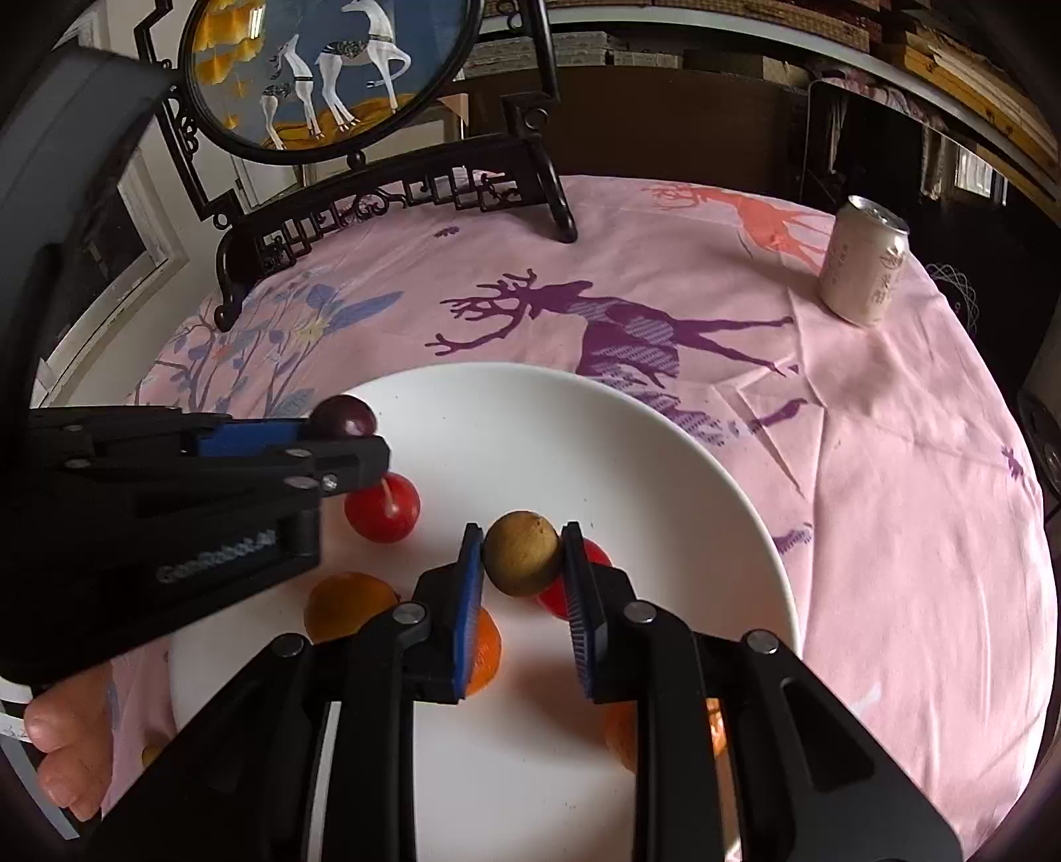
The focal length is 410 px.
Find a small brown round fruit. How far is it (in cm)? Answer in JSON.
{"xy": [521, 552], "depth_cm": 10.5}
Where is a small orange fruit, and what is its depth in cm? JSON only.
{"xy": [340, 603], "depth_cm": 12.2}
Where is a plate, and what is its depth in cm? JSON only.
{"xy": [517, 776], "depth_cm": 10.6}
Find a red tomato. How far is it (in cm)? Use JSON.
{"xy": [384, 513], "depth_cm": 15.2}
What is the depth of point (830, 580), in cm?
13.2
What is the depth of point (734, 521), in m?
0.131
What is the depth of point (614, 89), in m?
0.678
